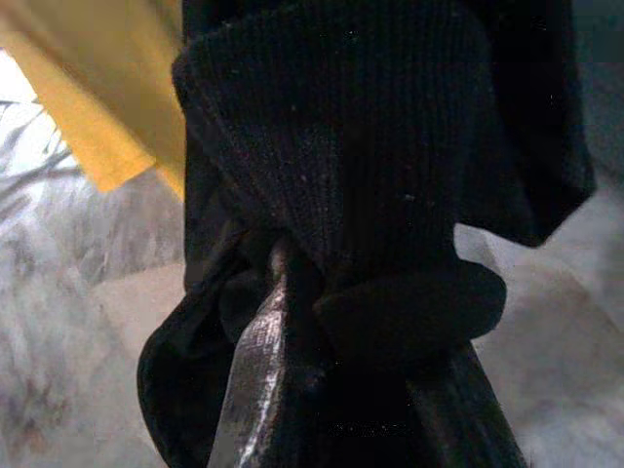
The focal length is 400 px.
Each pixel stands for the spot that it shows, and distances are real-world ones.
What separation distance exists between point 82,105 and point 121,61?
0.247 ft

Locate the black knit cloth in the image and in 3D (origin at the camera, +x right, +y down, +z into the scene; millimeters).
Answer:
(340, 166), at (4, -10, 58)

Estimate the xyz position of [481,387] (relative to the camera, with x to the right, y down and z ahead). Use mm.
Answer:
(24, 23, 58)

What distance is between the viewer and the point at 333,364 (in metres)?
0.058

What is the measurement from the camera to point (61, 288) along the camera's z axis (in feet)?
3.280

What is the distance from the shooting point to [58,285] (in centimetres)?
100.7

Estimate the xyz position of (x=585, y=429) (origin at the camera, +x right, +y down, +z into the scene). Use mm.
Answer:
(409, 298, 592)

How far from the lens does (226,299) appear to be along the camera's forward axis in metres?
0.110

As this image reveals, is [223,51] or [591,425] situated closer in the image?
[223,51]

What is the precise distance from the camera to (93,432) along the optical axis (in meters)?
0.788

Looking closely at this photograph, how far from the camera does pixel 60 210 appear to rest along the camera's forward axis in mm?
1164

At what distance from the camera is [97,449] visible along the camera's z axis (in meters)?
0.767

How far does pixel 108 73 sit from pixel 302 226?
0.451 meters

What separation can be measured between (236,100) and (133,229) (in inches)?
43.04

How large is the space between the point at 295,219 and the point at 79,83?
1.378ft

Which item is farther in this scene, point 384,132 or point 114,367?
point 114,367

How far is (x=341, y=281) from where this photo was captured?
61 millimetres

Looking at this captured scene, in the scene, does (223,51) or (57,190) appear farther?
(57,190)
